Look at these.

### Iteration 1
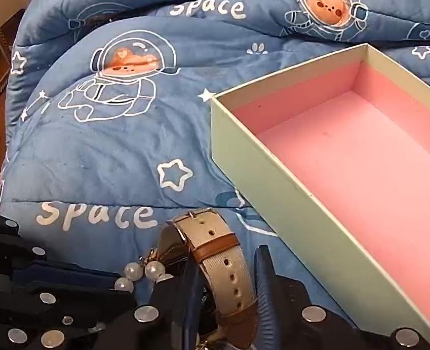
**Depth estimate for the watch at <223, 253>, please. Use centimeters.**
10.9 cm

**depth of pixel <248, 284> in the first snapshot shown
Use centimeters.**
10.8 cm


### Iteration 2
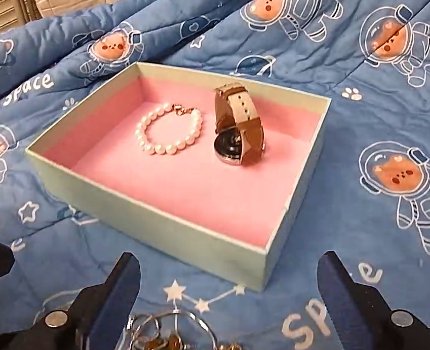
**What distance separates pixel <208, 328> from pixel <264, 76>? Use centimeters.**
28.1 cm

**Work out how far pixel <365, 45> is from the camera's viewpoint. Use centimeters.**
30.0 cm

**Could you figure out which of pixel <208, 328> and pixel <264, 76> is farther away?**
pixel <264, 76>

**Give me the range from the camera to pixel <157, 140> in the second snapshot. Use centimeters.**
28.5 cm

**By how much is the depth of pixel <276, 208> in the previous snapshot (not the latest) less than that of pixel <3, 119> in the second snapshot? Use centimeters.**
14.3 cm


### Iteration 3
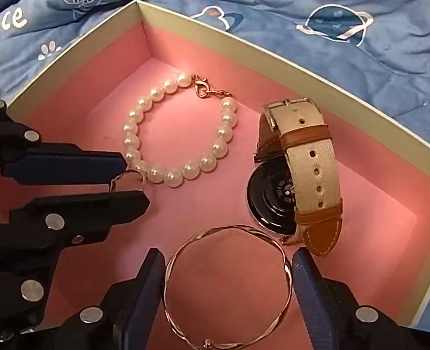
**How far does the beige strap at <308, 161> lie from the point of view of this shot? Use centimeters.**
9.8 cm

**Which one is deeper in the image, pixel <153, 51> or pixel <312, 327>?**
pixel <153, 51>

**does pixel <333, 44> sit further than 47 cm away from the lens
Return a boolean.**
false

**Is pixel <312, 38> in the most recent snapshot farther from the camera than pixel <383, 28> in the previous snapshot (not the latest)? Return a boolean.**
false

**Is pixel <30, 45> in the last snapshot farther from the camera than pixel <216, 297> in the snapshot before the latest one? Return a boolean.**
true


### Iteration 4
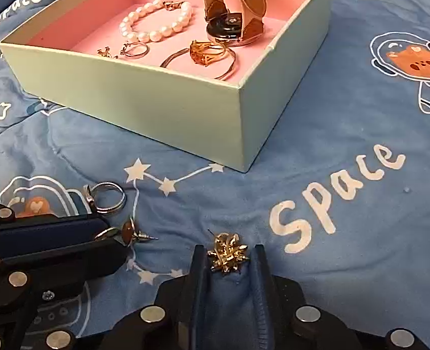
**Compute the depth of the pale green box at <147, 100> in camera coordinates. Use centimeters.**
13.6 cm


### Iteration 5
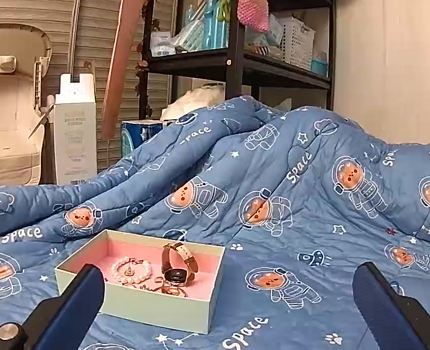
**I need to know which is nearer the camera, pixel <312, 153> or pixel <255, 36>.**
pixel <312, 153>

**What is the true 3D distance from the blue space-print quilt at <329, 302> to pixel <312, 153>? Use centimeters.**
31.4 cm

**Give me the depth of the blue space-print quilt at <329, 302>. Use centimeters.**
38.2 cm

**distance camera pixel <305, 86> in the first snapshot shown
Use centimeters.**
20.4 cm

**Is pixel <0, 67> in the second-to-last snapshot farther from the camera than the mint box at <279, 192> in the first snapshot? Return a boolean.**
true

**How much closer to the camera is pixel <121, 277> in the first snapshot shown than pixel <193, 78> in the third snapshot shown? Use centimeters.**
3.5 cm

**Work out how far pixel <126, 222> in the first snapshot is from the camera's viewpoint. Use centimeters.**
17.1 cm

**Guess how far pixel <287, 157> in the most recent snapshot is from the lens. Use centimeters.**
59.6 cm

